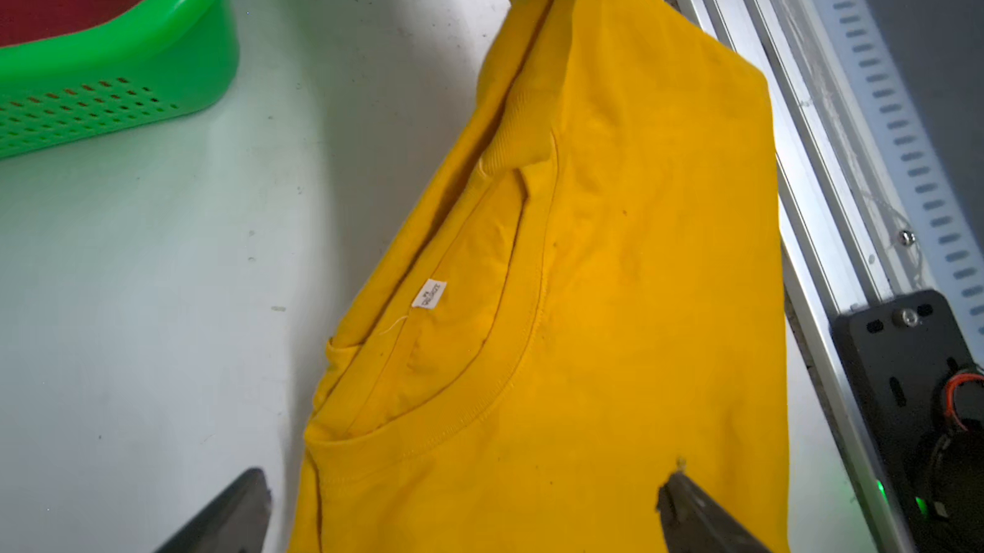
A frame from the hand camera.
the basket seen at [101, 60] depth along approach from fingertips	0.098 meters.
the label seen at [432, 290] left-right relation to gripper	Left.
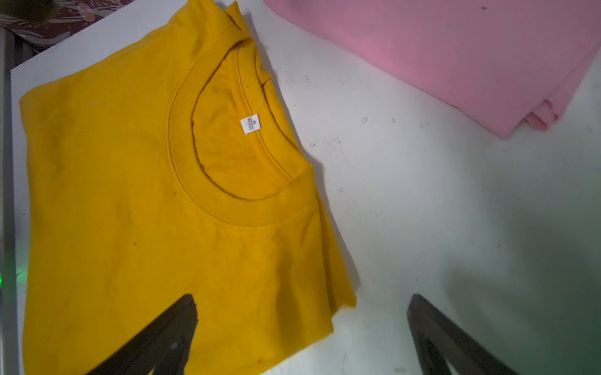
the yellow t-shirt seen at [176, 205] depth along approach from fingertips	0.083 meters.
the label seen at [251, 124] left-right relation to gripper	Left.
